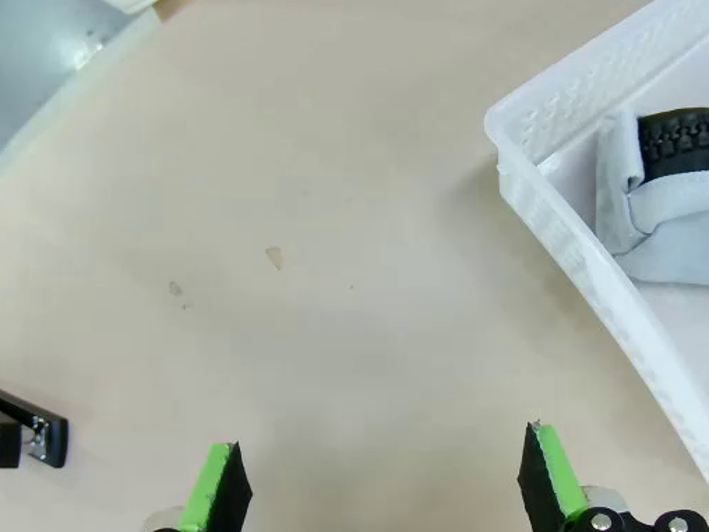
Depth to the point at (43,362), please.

Estimated at 27.3 cm.

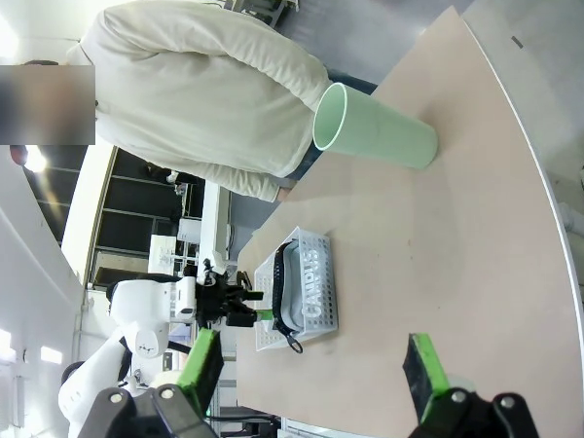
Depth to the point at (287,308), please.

Estimated at 60.3 cm.

